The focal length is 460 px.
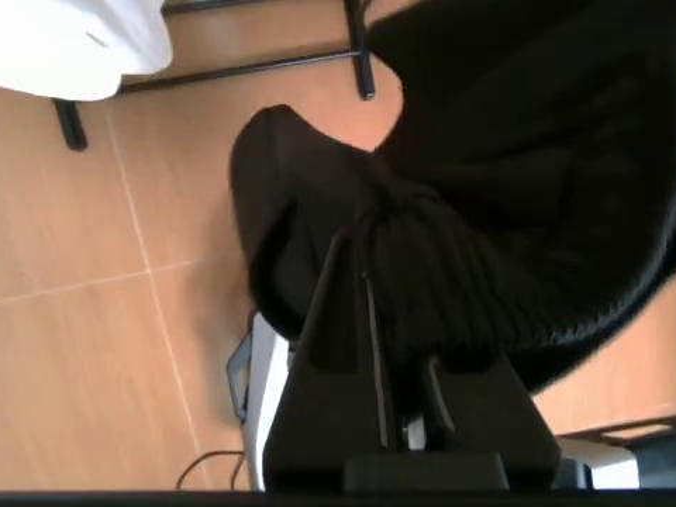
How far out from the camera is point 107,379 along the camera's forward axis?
50.05 inches

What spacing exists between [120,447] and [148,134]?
34.49 inches

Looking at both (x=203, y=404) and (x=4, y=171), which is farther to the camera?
(x=203, y=404)

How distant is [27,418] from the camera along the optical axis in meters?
1.26

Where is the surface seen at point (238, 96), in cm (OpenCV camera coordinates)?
(-25.6, -40.5, 118.8)

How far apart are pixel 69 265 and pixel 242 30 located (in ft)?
2.47

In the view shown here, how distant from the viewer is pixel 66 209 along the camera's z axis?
3.853 feet

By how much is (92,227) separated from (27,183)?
0.589ft

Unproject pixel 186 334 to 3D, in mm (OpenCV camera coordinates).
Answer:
(-419, 224, 1279)

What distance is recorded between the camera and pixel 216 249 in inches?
49.21

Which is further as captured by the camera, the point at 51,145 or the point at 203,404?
the point at 203,404

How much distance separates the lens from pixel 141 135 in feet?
3.83

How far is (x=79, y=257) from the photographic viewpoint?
1201mm

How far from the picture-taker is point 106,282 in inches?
48.15

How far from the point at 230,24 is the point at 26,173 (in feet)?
2.06

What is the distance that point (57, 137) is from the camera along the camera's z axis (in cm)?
113.7

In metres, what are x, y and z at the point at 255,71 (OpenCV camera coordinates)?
(-0.210, -0.465, 1.172)

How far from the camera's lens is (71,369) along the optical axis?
1252mm

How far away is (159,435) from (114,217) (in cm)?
63.3

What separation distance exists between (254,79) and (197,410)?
929mm
